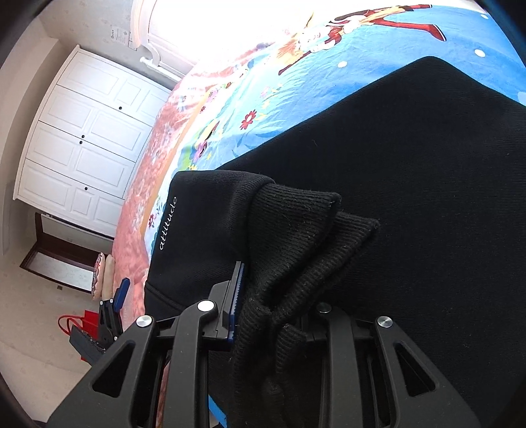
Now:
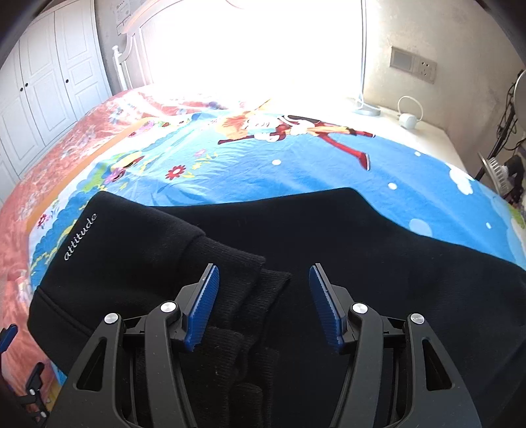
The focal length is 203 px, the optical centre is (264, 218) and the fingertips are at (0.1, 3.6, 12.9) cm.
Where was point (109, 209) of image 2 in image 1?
[184, 187]
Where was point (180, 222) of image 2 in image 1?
[245, 176]
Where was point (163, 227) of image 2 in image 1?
[230, 189]
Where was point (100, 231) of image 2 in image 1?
[181, 212]
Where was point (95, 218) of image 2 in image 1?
[176, 200]
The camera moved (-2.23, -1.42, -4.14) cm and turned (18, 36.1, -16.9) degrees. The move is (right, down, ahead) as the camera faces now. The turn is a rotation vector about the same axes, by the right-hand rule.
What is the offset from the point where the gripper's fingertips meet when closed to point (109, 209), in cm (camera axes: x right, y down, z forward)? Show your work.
Match in image 1: (184, 187)
Lens distortion: too large to triangulate
Depth: about 17.3 cm
Right of the camera: about -16.7 cm
Down from the camera: about -1.0 cm
Offset = (right, down, depth) - fingertips = (-16.7, -1.0, 17.3) - (0.1, 3.6, 12.9) = (-16.8, -4.6, 4.4) cm
Is that point where the fingertips would close? no
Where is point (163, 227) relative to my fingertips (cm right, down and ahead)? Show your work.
Match in image 1: (230, 189)
Lens distortion: too large to triangulate
Depth: about 15.5 cm
Right of the camera: about -8.4 cm
Down from the camera: about 0.8 cm
Offset = (right, down, depth) - fingertips = (-8.4, 0.8, 15.5) - (0.1, 3.6, 12.9) = (-8.5, -2.8, 2.6) cm
Is that point where the fingertips would close? no
